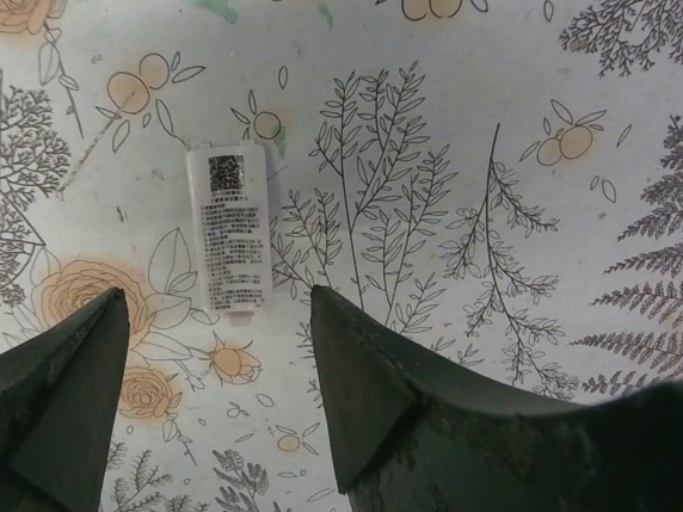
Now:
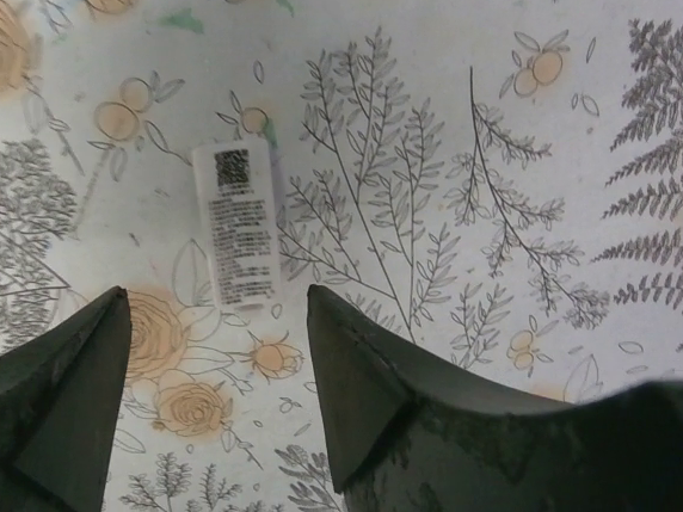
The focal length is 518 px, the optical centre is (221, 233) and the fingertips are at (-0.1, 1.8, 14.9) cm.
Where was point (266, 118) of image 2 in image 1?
[280, 126]
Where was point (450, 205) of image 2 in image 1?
[443, 256]
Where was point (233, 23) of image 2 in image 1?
[268, 21]
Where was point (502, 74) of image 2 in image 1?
[528, 138]
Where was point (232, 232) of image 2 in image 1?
[224, 237]
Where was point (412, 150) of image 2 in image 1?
[419, 193]
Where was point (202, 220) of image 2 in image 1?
[192, 212]
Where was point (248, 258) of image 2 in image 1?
[239, 265]
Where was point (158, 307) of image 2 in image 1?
[128, 286]
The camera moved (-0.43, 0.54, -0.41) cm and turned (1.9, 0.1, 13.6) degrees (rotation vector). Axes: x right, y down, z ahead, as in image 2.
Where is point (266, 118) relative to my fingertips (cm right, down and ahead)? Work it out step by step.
Match in image 1: (280, 126)
Lens distortion: small
With the camera's turn undone = (280, 126) rotated by (-1.9, -0.1, -13.6) degrees = (254, 133)
Shift in y = 133 - 118 = 15 px
Pixels from centre = 133 - 233 = -100 px
Depth = (focal length * move down - pixels from centre * move ahead) / shift = (518 * 0.54 - (-100) * (-0.41)) / 15 = (279.72 - 41) / 15 = 238.72 / 15 = 15.9 cm
Right of the camera = (x - centre x) * depth / focal length = (266 - 221) * 15.9 / 518 = 1.4 cm
Down from the camera = (y - centre y) * depth / focal length = (118 - 233) * 15.9 / 518 = -3.5 cm
Offset = (right, down, depth) - fingertips = (1.4, -3.5, 15.9) - (-0.1, 1.8, 14.9) = (1.5, -5.3, 1.0) cm
Between the fingers? no
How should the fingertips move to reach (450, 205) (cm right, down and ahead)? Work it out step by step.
Match in image 1: (443, 256)
Lens distortion: small
With the camera's turn undone = (443, 256) rotated by (-1.9, -0.1, -13.6) degrees = (443, 220)
Shift in y = 220 - 205 = 15 px
Pixels from centre = 220 - 233 = -13 px
Depth = (focal length * move down - pixels from centre * move ahead) / shift = (518 * 0.54 - (-13) * (-0.41)) / 15 = (279.72 - 5.33) / 15 = 274.39 / 15 = 18.3 cm
Right of the camera = (x - centre x) * depth / focal length = (450 - 221) * 18.3 / 518 = 8.1 cm
Down from the camera = (y - centre y) * depth / focal length = (205 - 233) * 18.3 / 518 = -1.0 cm
Offset = (right, down, depth) - fingertips = (8.1, -1.0, 18.3) - (-0.1, 1.8, 14.9) = (8.2, -2.8, 3.4) cm
Between the fingers? no
